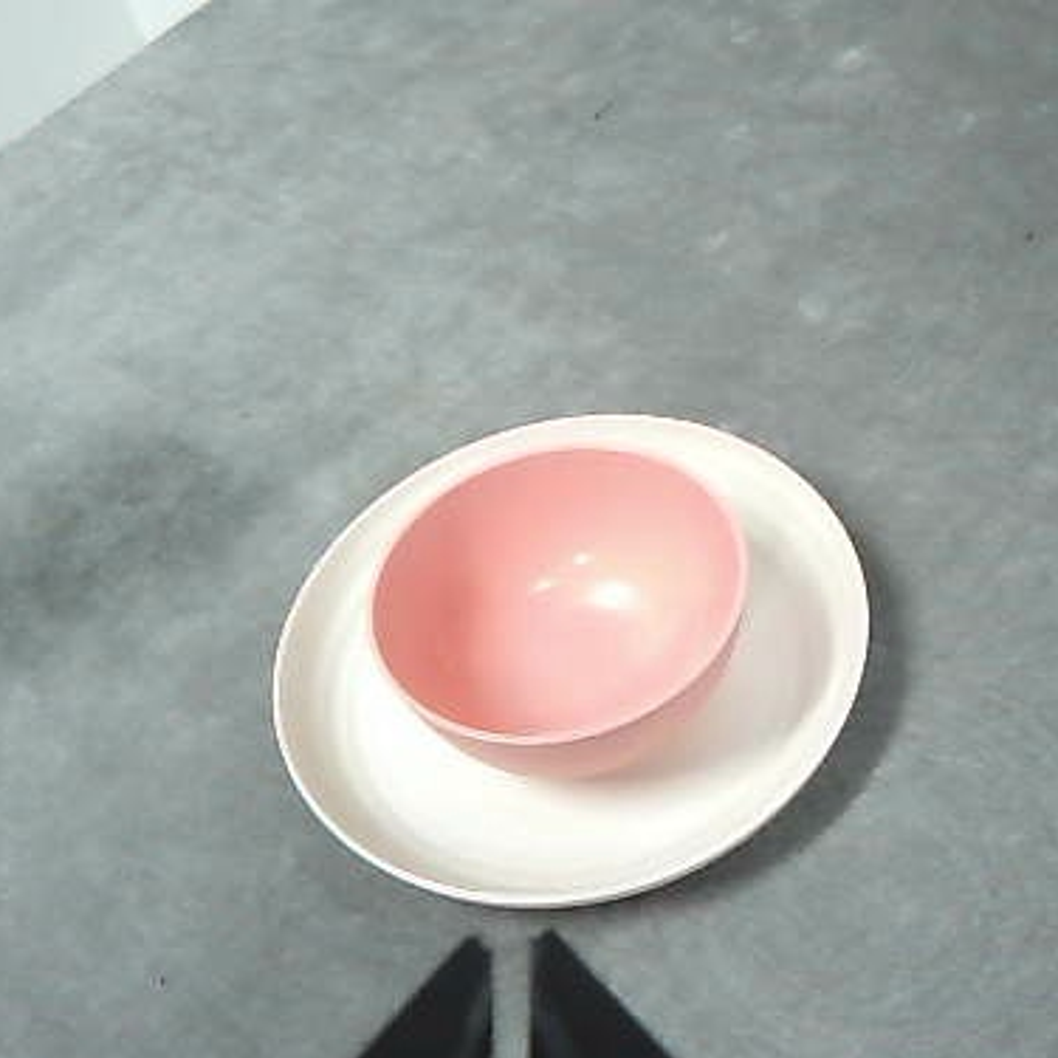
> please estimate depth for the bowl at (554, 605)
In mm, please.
about 439 millimetres
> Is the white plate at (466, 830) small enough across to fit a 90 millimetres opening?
no
